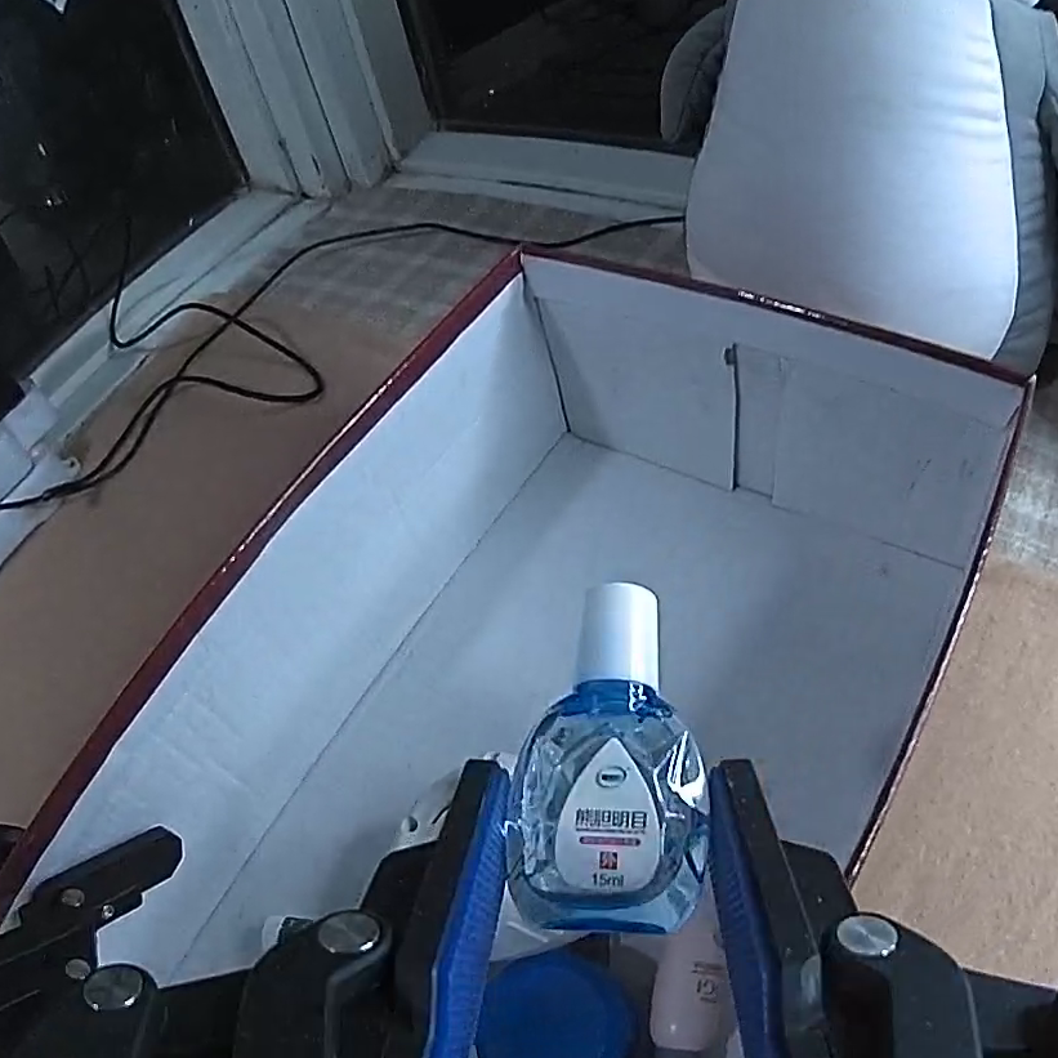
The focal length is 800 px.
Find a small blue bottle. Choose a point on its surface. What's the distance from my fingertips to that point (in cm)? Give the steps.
Where the fingertips would meet: pixel (612, 799), depth ≈ 12.9 cm
Small blue bottle: pixel (612, 791), depth ≈ 11.2 cm
Forward = object depth - fingertip depth = 11.2 - 12.9 = -1.7 cm
Right of the fingertips ≈ 0.0 cm
Down from the fingertips ≈ -0.6 cm
Straight-line distance = sqrt(forward^2 + right^2 + down^2) = sqrt((-1.7)^2 + 0.0^2 + (-0.6)^2) = 1.8 cm
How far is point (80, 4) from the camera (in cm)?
34.2
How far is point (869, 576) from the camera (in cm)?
29.7
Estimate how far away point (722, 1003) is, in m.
0.206
